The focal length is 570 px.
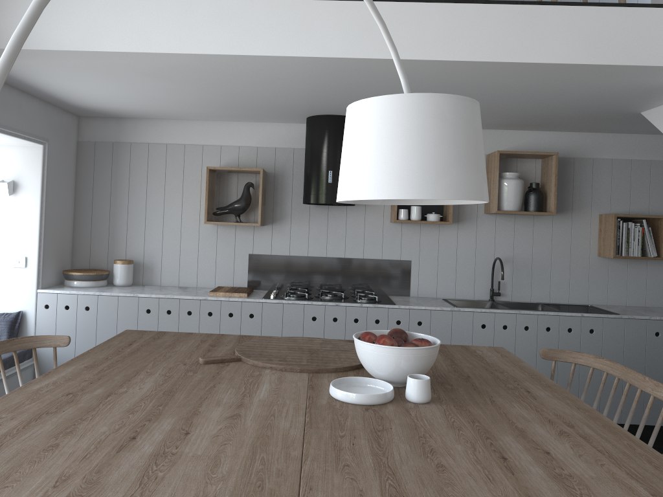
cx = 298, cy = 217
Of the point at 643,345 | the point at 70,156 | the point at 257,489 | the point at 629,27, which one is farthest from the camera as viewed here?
the point at 70,156

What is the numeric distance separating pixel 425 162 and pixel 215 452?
908mm

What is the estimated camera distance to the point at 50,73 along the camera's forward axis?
3399mm

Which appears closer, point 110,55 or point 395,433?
point 395,433

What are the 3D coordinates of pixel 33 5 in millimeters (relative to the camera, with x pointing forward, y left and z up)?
(896, 416, 333)

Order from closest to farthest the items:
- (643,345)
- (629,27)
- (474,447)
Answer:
(474,447), (629,27), (643,345)

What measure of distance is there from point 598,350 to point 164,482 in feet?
12.4

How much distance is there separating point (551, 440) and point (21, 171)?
13.1 ft

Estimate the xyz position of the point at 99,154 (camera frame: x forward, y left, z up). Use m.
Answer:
(4.83, 1.68, 0.53)

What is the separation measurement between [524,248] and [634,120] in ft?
4.08

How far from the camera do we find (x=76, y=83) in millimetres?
3623

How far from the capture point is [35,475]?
4.05 feet

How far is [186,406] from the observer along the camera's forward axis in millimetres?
1731

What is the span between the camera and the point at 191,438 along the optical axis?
1.48 meters

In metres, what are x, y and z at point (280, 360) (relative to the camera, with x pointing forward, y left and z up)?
(2.27, 0.07, -0.57)

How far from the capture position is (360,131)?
1618mm

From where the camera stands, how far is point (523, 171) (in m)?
4.68

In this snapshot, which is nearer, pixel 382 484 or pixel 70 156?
pixel 382 484

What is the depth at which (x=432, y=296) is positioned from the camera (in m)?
4.70

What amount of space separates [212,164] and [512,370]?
311 centimetres

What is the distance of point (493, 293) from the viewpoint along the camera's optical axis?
461cm

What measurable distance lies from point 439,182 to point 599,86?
7.35ft

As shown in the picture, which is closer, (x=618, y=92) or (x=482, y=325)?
(x=618, y=92)
